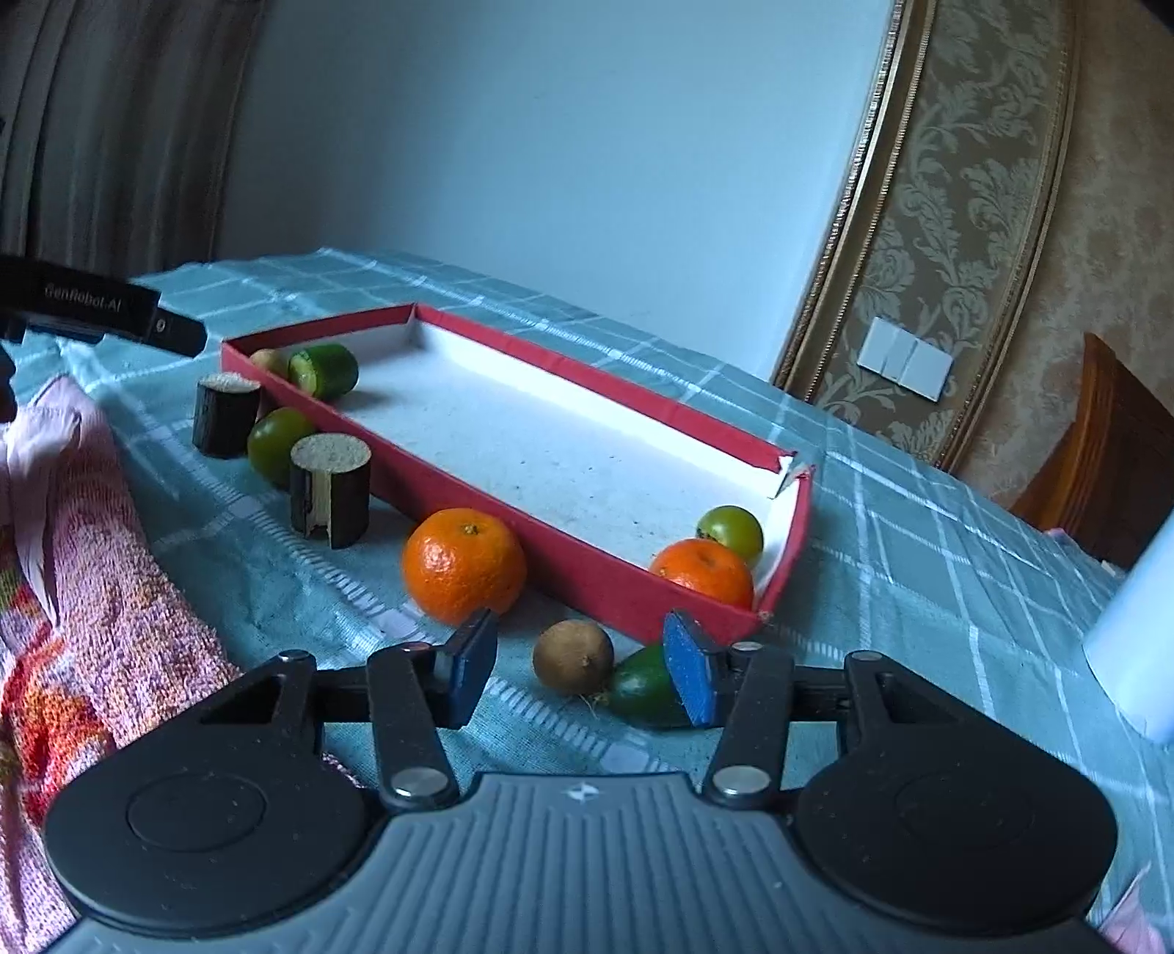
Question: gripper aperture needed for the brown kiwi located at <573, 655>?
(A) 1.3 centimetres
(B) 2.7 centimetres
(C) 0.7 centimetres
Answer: B

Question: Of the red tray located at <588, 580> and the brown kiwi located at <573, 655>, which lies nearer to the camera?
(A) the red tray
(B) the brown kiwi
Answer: B

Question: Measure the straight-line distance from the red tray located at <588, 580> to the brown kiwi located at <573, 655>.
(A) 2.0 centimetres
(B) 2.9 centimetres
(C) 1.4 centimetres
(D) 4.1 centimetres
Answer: D

